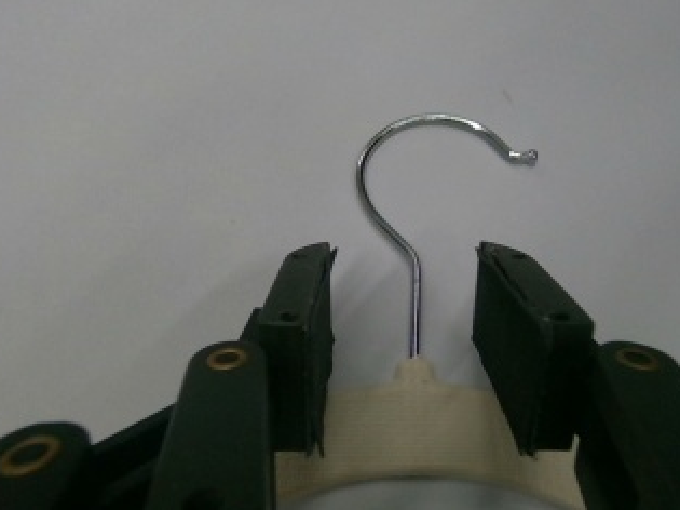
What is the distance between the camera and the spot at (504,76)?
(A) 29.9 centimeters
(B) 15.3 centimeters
B
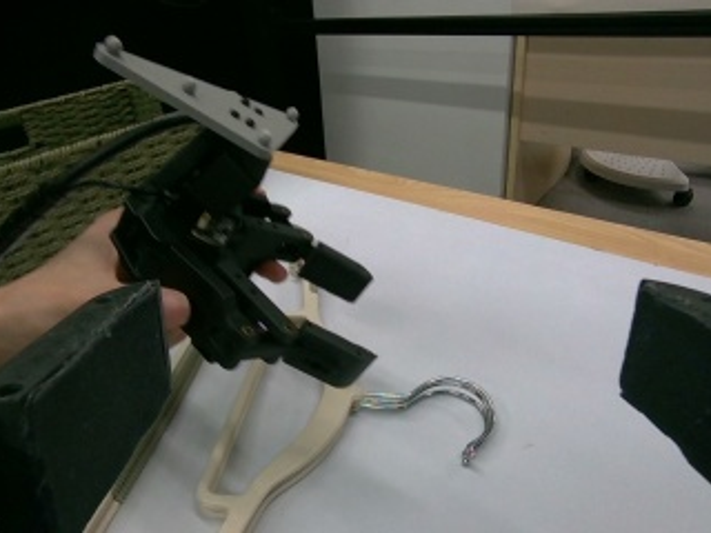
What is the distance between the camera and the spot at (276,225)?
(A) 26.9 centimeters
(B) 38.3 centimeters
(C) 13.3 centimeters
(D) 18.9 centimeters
A
